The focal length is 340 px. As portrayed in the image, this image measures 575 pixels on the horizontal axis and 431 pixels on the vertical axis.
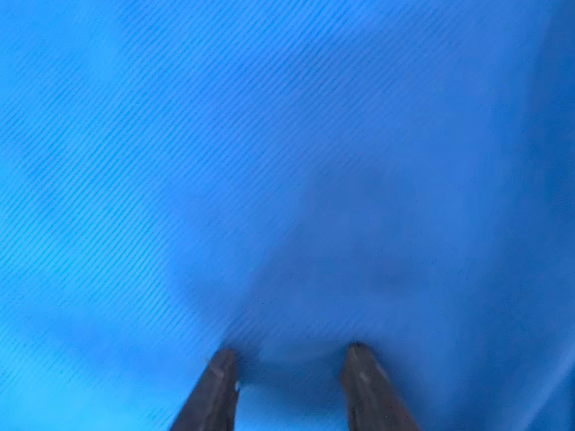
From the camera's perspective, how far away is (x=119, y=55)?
0.082 m

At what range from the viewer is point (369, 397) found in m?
0.078

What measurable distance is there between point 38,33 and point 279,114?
0.214 ft

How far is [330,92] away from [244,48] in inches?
0.90

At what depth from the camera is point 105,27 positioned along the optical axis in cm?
8.2

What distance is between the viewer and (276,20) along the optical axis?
7.7cm

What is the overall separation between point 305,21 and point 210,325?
7.6cm

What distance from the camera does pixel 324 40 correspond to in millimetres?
77

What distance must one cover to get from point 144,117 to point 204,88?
1.7 cm

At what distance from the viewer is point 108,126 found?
8.6 centimetres

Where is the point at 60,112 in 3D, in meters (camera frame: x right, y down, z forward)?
(-0.059, -0.025, 0.087)

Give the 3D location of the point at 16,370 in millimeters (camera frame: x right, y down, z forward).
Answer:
(-78, 41, 102)

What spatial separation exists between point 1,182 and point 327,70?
92 mm

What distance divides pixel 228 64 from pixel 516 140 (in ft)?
0.240

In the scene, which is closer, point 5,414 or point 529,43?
point 529,43

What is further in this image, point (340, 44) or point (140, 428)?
point (140, 428)

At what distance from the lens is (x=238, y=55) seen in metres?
0.079

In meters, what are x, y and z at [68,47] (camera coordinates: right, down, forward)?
(-0.056, -0.040, 0.084)

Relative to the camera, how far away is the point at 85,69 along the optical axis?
85 mm

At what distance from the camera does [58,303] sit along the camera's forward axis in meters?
0.098

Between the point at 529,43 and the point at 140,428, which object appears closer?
the point at 529,43
